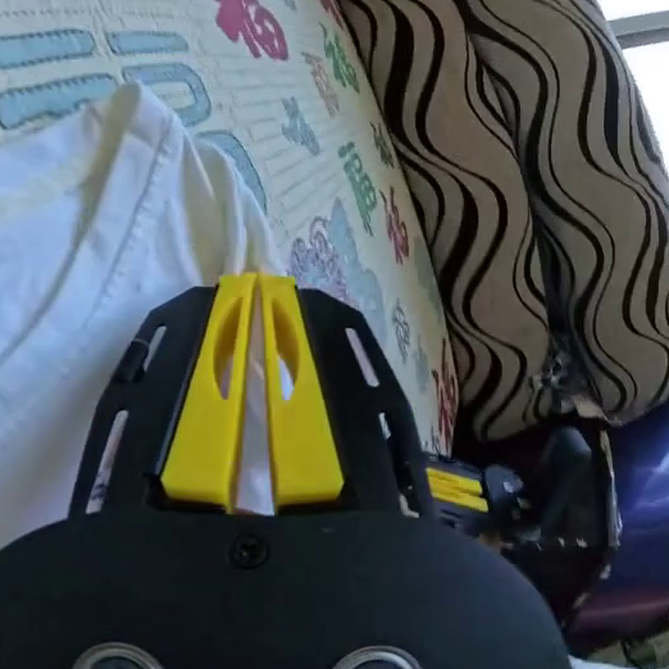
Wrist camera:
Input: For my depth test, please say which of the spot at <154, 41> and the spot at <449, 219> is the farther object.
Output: The spot at <449, 219>
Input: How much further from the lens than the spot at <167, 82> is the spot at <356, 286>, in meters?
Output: 0.188 metres
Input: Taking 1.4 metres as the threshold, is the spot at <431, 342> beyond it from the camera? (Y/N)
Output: N
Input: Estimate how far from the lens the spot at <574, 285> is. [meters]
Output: 0.652 metres
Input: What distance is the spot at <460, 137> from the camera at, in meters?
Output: 0.536 metres
